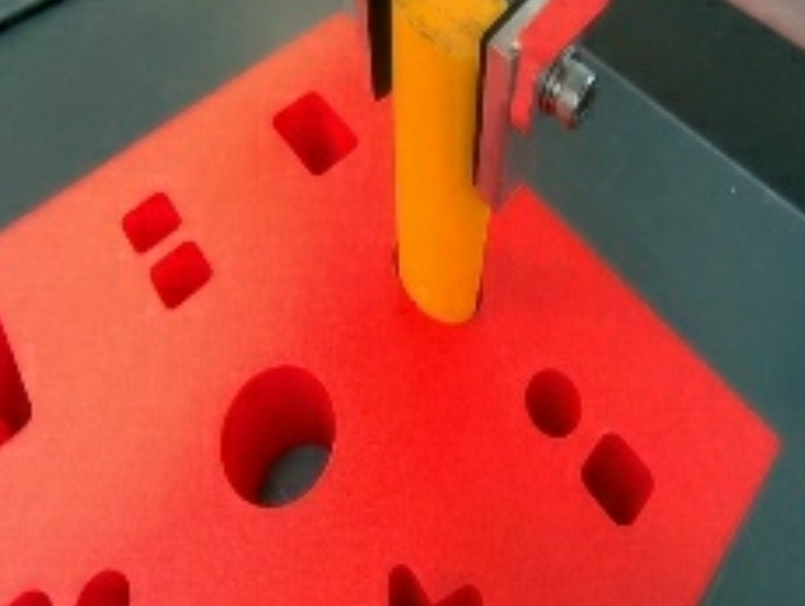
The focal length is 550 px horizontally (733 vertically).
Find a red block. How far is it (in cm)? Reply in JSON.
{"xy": [554, 481], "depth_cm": 16.4}
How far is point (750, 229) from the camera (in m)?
0.271
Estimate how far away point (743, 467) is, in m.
0.166
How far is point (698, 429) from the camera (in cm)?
17.2
